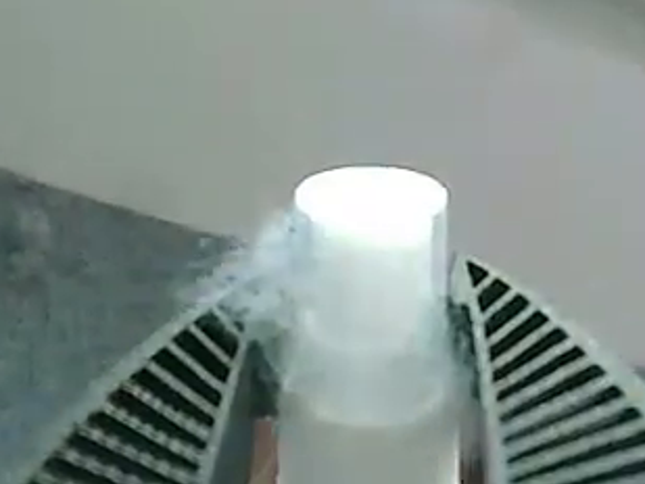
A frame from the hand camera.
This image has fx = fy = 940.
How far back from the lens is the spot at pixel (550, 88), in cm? The camera is 51.1 cm from the spot at pixel (550, 88).
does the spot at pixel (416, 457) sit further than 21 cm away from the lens no
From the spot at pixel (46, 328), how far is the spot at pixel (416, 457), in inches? Roughly 13.8 in in a straight line.
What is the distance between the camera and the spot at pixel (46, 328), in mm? Its depth is about 444 mm.
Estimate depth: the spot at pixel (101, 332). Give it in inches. Around 18.0 in.
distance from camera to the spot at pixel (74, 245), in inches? 19.5 in from the camera.
